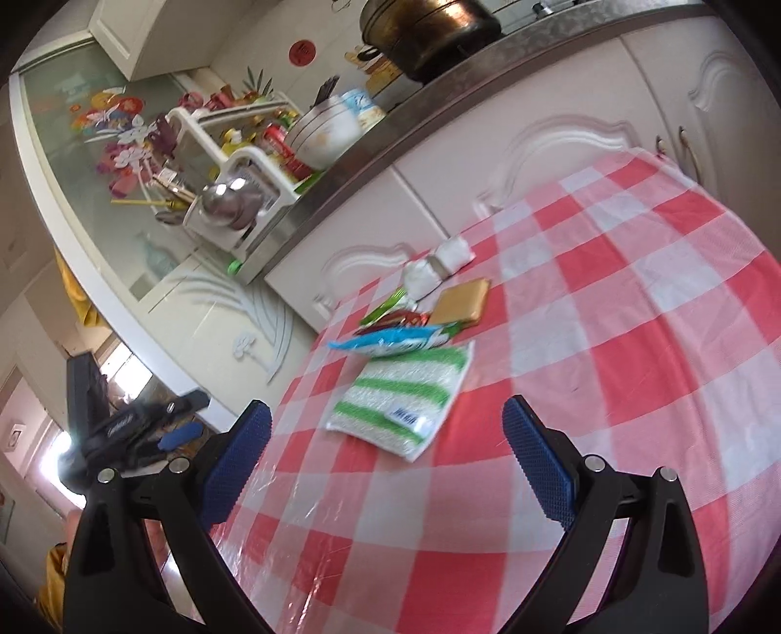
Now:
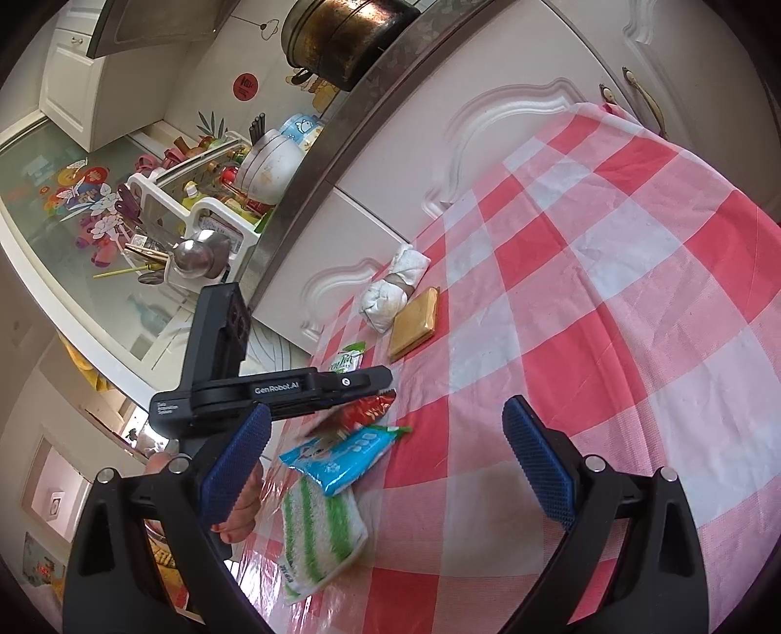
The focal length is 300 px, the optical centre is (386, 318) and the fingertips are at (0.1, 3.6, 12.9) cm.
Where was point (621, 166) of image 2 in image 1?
[676, 210]
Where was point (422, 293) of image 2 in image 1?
[469, 283]
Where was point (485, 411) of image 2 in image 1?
[555, 394]
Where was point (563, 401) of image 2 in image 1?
[629, 387]
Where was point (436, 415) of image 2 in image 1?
[497, 395]
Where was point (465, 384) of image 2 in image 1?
[530, 368]
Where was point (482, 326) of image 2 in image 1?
[546, 320]
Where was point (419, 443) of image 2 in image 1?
[476, 422]
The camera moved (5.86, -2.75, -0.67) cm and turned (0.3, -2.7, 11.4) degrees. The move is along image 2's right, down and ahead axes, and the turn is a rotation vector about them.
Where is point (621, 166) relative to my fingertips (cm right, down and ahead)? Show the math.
In image 1: (676, 210)
Lens distortion: too large to triangulate
Depth by eye ≈ 14.2 cm
Right of the camera ≈ 16.7 cm
Down from the camera ≈ -10.8 cm
From the fingertips = (right, down, depth) - fingertips = (16.7, -10.8, 14.2) - (0.1, 3.6, 12.9) = (16.6, -14.4, 1.3) cm
Between the fingers? no
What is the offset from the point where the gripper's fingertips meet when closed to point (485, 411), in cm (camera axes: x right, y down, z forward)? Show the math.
In image 1: (555, 394)
Lens distortion: too large to triangulate
Depth by eye ≈ 15.4 cm
Right of the camera ≈ 5.5 cm
Down from the camera ≈ 5.2 cm
From the fingertips = (right, down, depth) - fingertips = (5.5, 5.2, 15.4) - (0.1, 3.6, 12.9) = (5.4, 1.6, 2.5) cm
Between the fingers? no
